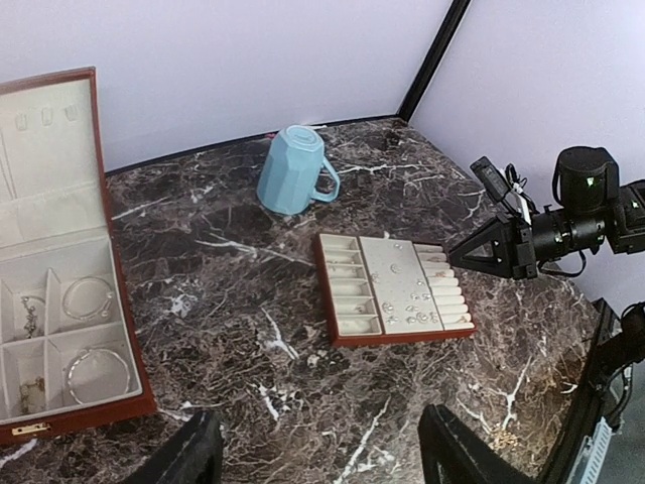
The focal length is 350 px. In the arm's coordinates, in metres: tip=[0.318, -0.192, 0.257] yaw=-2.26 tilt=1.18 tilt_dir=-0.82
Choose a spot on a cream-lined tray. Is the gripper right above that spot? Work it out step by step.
Cream-lined tray: at (393, 291)
Going straight down, the gripper lands at: (242, 475)
Error right in the picture ≈ 0.166 m
Error up in the picture ≈ 0.225 m
Picture right, in the arm's axes = (cos(yaw), sin(yaw)) = (cos(-2.26), sin(-2.26)) = (-0.636, -0.772)
Picture up, in the arm's axes = (-sin(yaw), cos(yaw)) = (0.772, -0.636)
Move = error right × picture right + error up × picture up = 0.166 × (-0.636, -0.772) + 0.225 × (0.772, -0.636) = (0.068, -0.271) m
Goal = tip + move = (0.318, -0.192) + (0.068, -0.271) = (0.386, -0.463) m
Distance to move = √(0.068² + (-0.271)²) = 0.279 m
Lined up (within 0.02 m)? 0.279 ≥ 0.02, so no
